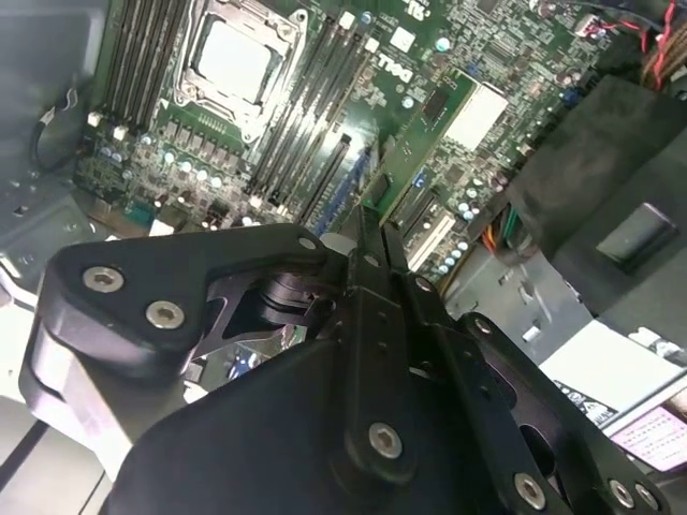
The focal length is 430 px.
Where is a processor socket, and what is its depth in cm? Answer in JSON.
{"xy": [242, 48], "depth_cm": 29.0}
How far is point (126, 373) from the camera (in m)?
0.070
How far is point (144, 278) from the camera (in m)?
0.078
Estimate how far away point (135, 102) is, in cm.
31.9
